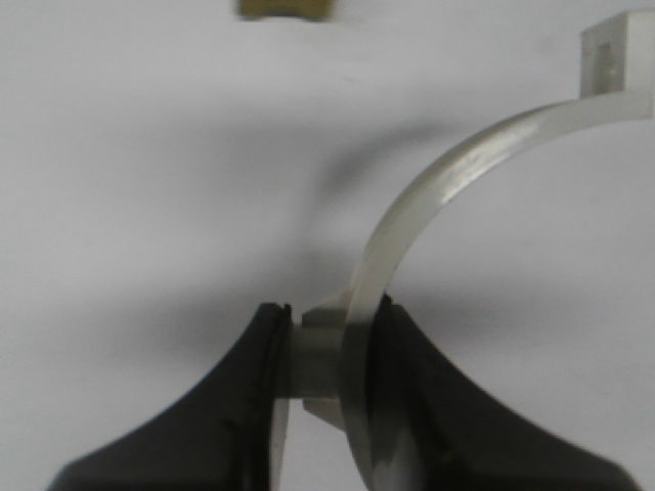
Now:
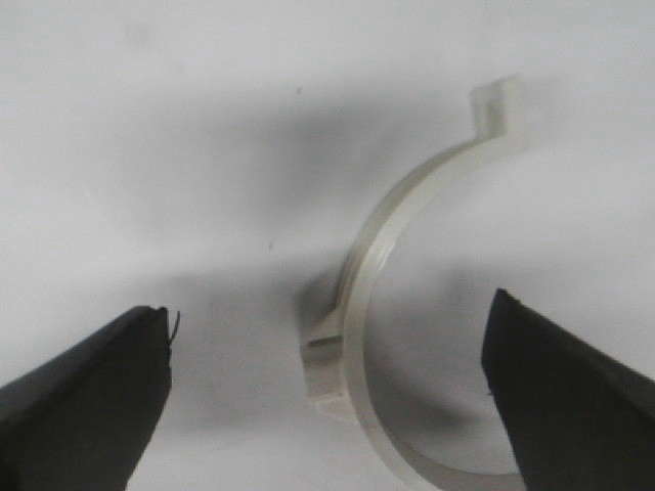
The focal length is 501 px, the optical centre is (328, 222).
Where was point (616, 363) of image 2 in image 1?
on the gripper
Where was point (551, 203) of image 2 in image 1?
out of view
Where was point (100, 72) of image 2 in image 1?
[502, 66]
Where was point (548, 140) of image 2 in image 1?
out of view
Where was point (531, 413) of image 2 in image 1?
on the gripper
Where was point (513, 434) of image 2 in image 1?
on the gripper
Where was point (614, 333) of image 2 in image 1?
out of view
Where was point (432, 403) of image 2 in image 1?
out of view
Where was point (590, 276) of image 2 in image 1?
out of view
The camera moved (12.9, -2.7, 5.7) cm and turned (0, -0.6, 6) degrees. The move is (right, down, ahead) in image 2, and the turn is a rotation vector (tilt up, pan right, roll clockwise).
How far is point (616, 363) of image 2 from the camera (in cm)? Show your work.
In image 1: it moves with the camera, so can't triangulate
Depth ≈ 8.1 cm
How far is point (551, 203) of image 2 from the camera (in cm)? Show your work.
In image 1: out of view, so can't triangulate
Depth ≈ 16.6 cm
